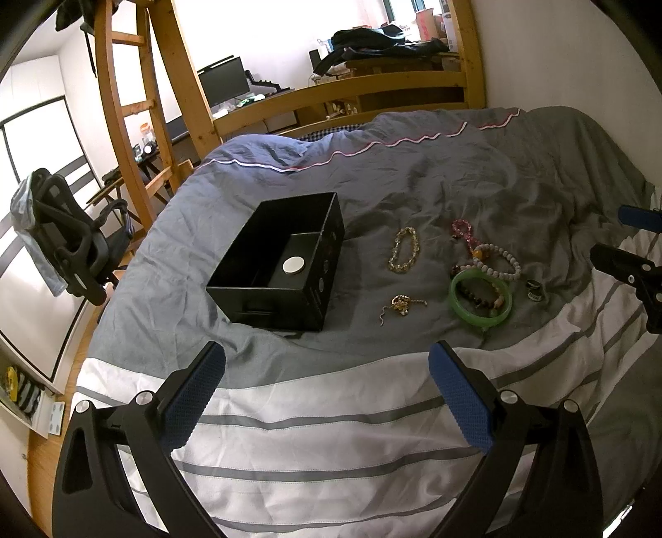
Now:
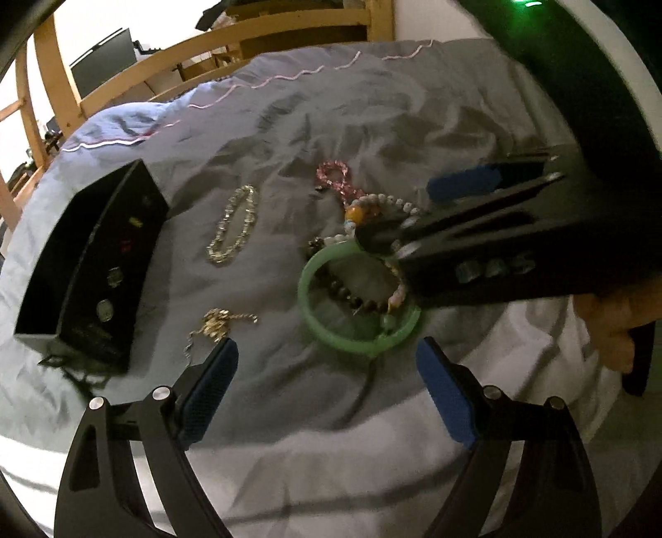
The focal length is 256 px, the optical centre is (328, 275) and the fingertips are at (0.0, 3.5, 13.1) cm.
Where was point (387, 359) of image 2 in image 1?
[491, 332]
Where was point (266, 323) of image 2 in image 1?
[431, 306]
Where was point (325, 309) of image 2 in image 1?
[463, 302]
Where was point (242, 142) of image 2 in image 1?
[399, 196]
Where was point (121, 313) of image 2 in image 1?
[325, 291]
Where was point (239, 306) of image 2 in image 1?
[415, 296]
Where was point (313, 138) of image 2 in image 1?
[447, 201]
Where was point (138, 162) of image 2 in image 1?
[335, 195]
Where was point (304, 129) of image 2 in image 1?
[441, 194]
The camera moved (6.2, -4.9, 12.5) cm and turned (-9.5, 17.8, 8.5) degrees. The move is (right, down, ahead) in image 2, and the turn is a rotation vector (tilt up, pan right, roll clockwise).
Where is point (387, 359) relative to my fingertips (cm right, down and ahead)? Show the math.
Match in image 1: (491, 332)
Lens distortion: large, but it has little effect on this depth
With the camera's turn undone = (491, 332) rotated by (9.5, -17.8, -8.5) degrees = (396, 268)
Disparity in y = 268 - 359 = -91 px
Pixels from centre = 268 - 275 = -7 px
Depth = (focal length · move down - pixels from centre · move ahead) / disparity = (256 · (-4.9) - (-7) · 12.5) / (-91) = (-1254.4 - (-87.5)) / (-91) = -1166.9 / (-91) = 12.8 cm
Right of the camera ≈ 3.1 cm
Down from the camera ≈ 4.4 cm
Offset = (right, down, depth) - fingertips = (3.1, 4.4, 12.8) - (0.0, 3.5, 13.1) = (3.1, 0.9, -0.3) cm
If I closed now, would that point be between the fingertips? maybe
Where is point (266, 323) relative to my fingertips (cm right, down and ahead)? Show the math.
Match in image 1: (431, 306)
Lens distortion: too large to triangulate
Estimated depth ≈ 14.3 cm
Right of the camera ≈ -3.6 cm
Down from the camera ≈ 2.8 cm
Offset = (right, down, depth) - fingertips = (-3.6, 2.8, 14.3) - (0.0, 3.5, 13.1) = (-3.6, -0.7, 1.2) cm
If I closed now, would that point be between the fingertips? maybe
